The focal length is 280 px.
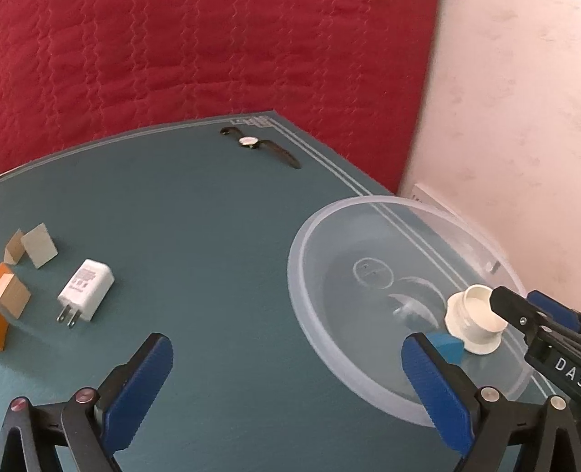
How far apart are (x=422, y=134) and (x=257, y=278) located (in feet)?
2.79

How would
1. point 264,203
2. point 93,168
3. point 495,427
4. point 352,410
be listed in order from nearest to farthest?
point 495,427
point 352,410
point 264,203
point 93,168

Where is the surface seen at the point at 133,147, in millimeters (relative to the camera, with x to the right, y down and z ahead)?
(-261, -153, 405)

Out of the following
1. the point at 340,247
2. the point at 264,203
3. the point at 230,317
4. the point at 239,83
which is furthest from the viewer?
the point at 239,83

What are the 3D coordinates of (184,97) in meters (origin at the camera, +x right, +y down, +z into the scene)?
(-0.213, -0.285, 0.494)

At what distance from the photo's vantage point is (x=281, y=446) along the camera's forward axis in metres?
0.12

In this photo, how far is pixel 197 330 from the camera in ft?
0.59

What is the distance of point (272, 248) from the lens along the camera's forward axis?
25.2 cm

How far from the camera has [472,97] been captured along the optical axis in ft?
2.01

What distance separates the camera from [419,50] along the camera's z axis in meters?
0.64

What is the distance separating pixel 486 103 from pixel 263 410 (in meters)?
0.85

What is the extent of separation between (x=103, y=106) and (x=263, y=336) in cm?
53.5

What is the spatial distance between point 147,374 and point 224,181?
0.28 meters

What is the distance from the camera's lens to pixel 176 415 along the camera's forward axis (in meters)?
0.13

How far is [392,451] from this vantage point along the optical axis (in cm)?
12.3

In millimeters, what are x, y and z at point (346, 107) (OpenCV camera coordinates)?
(146, -335, 669)

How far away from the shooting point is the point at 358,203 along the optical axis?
263mm

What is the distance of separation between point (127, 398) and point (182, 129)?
49.9 cm

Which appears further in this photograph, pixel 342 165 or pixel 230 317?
pixel 342 165

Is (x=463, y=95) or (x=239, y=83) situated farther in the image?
(x=463, y=95)

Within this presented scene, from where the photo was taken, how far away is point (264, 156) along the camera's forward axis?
0.40 metres

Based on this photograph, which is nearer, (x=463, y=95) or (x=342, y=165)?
(x=342, y=165)

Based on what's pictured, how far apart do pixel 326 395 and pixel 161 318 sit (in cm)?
12.6
